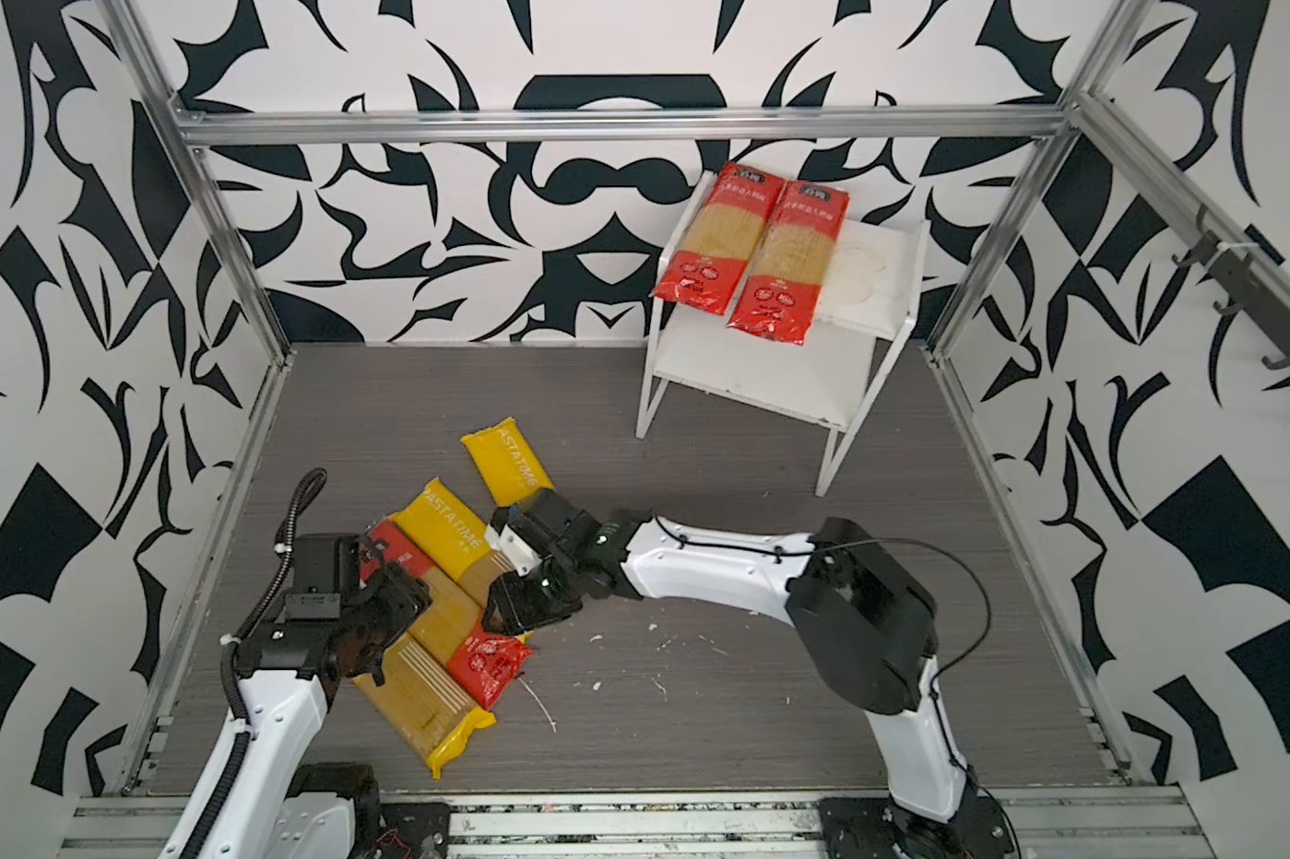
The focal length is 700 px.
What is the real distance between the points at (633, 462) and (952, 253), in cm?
63.5
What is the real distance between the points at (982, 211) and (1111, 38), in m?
0.270
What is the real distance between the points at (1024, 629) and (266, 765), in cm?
92.8
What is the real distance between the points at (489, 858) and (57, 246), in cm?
81.0
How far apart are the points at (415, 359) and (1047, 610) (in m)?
1.061
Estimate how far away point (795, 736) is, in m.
0.834
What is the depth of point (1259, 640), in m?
0.699
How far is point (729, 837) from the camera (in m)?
0.766
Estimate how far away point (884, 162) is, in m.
1.031
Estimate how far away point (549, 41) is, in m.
0.893
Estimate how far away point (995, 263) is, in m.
1.124
